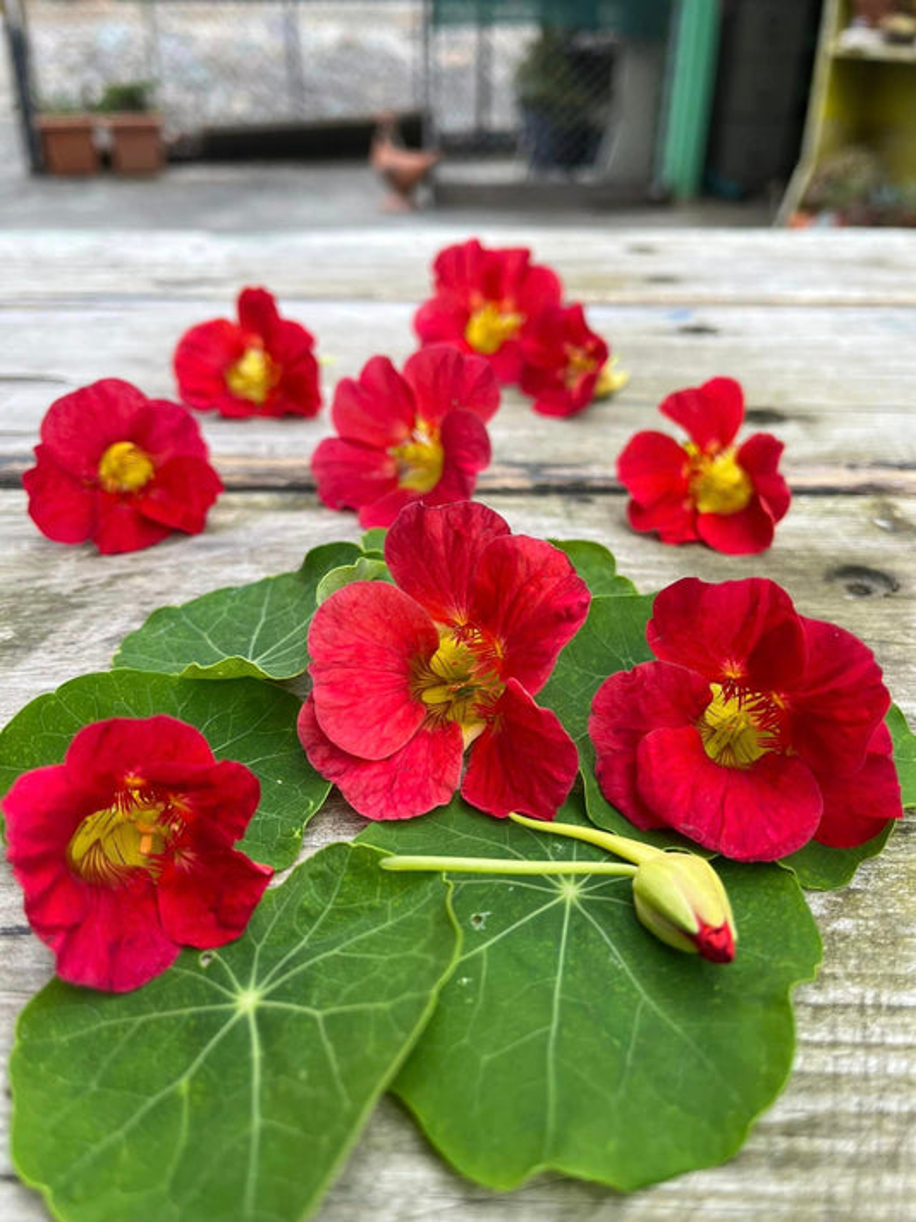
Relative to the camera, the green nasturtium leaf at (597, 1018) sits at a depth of 26.7 centimetres.
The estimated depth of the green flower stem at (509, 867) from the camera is 28.4 centimetres.
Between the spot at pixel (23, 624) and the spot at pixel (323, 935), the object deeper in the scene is the spot at pixel (23, 624).
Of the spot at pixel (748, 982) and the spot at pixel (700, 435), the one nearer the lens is the spot at pixel (748, 982).
